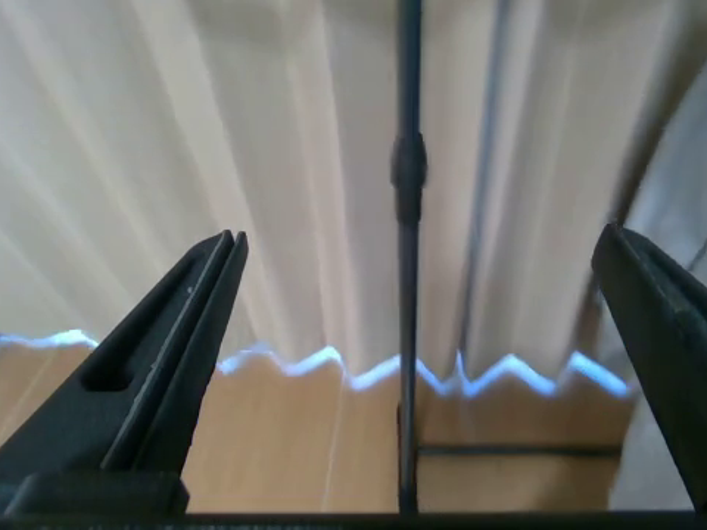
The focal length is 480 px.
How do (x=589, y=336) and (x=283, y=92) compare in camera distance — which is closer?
(x=283, y=92)

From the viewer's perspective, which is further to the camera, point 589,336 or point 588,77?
point 589,336

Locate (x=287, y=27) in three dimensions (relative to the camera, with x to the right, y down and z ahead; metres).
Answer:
(-0.084, -0.311, 0.628)

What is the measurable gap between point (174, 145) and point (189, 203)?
131mm

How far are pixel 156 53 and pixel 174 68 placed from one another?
28 millimetres

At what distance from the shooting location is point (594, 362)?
111.5 cm

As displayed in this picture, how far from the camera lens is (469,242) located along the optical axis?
2.753 ft

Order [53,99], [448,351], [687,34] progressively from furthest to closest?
[448,351] > [53,99] > [687,34]

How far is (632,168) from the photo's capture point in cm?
67.7

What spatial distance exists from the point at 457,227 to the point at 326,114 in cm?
29.5

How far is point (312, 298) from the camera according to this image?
1.063 meters

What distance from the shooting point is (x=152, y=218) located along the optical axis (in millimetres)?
932

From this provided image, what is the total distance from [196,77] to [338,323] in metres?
0.596

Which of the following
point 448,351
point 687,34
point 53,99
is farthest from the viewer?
point 448,351

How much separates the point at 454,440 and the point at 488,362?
0.202m

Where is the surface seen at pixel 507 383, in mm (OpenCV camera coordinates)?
(379, 291, 1142)

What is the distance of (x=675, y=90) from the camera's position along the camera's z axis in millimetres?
592

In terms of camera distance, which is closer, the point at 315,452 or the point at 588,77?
the point at 588,77

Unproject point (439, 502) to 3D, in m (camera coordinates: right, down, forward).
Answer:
(0.188, 0.515, 1.015)

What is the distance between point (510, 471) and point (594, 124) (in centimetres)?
75.7

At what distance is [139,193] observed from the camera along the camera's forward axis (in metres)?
0.884

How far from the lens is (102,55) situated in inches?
26.63

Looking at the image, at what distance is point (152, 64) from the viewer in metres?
0.683
